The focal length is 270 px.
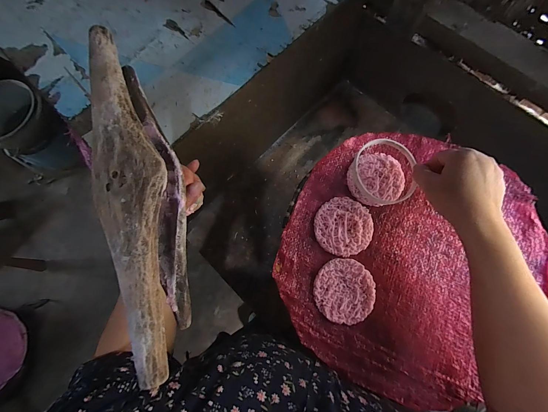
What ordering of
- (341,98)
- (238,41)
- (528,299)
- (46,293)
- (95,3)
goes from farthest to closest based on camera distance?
(46,293)
(341,98)
(95,3)
(238,41)
(528,299)

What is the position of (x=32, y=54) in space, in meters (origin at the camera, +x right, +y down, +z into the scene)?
(-0.394, -0.247, 0.441)

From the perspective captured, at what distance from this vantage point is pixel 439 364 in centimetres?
31.9

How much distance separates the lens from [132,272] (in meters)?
0.21

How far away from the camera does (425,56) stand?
528mm

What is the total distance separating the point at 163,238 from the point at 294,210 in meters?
0.18

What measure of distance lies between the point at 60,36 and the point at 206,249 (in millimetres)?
451

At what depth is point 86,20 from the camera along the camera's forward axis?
458 millimetres

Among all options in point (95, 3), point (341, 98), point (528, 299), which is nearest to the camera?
point (528, 299)

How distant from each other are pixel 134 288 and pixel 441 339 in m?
0.35

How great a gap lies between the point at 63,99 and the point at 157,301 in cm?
40.1

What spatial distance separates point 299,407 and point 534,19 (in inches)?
29.45

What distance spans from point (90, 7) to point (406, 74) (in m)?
0.61

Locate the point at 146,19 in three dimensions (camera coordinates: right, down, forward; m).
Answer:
(-0.214, -0.314, 0.455)

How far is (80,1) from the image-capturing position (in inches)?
18.72

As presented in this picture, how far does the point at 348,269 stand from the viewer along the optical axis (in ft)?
1.17

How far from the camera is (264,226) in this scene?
59.6 cm

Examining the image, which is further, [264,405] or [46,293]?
[46,293]

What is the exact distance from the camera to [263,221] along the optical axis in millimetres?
600

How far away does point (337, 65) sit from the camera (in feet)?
1.98

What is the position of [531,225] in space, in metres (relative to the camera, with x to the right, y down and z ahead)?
(0.337, 0.025, 0.352)

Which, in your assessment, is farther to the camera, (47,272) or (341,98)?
(47,272)

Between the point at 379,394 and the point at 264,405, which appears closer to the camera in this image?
the point at 264,405
